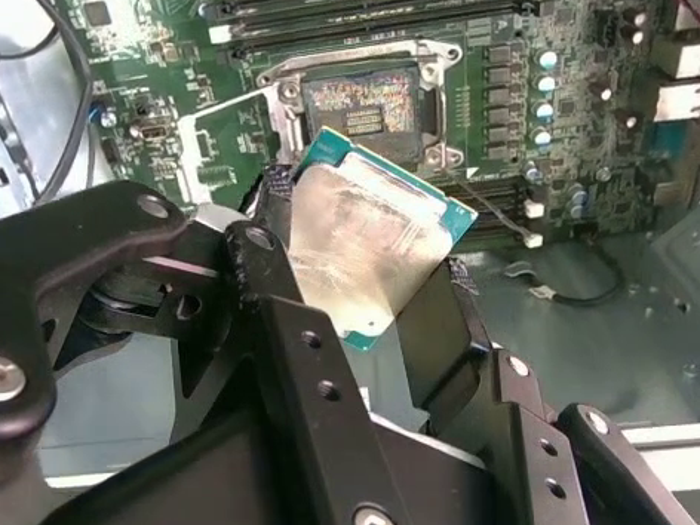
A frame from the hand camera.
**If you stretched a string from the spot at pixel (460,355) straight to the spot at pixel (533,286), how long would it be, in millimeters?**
222 mm

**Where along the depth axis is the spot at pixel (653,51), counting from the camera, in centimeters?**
29.4 cm

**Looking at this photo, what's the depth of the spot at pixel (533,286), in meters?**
0.333 m

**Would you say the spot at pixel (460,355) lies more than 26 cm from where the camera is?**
No

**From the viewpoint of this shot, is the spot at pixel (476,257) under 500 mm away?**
Yes

